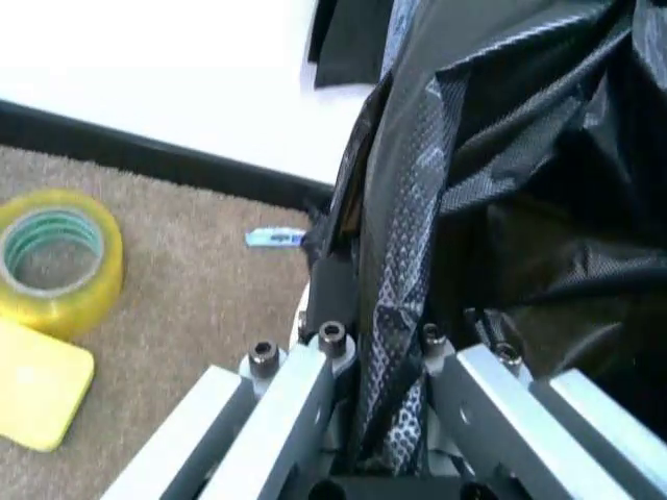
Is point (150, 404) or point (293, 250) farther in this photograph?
point (293, 250)

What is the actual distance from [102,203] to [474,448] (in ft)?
1.57

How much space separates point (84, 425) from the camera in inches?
12.50

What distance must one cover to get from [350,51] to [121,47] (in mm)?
246

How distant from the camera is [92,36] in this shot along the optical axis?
34.5 cm

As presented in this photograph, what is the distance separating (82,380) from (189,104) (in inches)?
10.07

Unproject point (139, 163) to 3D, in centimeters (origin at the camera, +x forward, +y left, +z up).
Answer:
(44.8, 25.8, 9.1)

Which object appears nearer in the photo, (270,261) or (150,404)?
(150,404)

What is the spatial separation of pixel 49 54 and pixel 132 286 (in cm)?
20.1

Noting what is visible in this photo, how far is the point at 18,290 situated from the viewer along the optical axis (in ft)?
1.02

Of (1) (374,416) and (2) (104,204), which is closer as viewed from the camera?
(1) (374,416)

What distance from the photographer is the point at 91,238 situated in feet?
1.23

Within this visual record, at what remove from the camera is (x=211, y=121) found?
1.423 ft

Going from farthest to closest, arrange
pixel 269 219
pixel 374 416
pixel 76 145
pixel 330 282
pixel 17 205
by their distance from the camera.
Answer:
pixel 269 219 > pixel 76 145 > pixel 17 205 > pixel 330 282 > pixel 374 416

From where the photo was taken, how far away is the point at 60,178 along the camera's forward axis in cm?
41.1

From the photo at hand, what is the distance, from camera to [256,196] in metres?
0.52

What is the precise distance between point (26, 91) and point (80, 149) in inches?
2.62

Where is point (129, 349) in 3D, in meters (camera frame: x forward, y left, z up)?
(0.365, 0.220, -0.079)

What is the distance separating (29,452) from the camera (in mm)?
291

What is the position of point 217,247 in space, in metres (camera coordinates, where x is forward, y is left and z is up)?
(0.468, 0.158, 0.006)

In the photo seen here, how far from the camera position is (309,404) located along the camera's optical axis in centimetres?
7.5

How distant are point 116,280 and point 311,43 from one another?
0.956ft

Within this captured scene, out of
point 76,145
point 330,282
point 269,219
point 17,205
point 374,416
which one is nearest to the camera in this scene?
point 374,416
